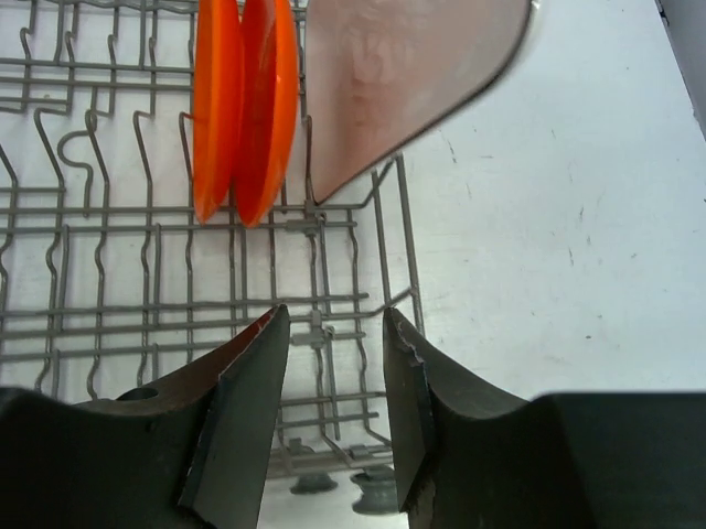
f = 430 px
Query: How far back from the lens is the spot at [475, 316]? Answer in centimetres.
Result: It's 33.9 centimetres away.
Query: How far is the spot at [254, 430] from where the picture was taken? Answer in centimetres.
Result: Depth: 9.7 centimetres.
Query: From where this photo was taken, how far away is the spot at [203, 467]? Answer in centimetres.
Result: 6.5 centimetres, roughly.
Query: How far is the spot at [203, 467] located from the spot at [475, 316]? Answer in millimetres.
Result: Around 299 millimetres.
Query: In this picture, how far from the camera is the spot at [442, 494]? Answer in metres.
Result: Close to 0.066 metres.
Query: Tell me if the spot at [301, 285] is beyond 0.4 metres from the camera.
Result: Nope.
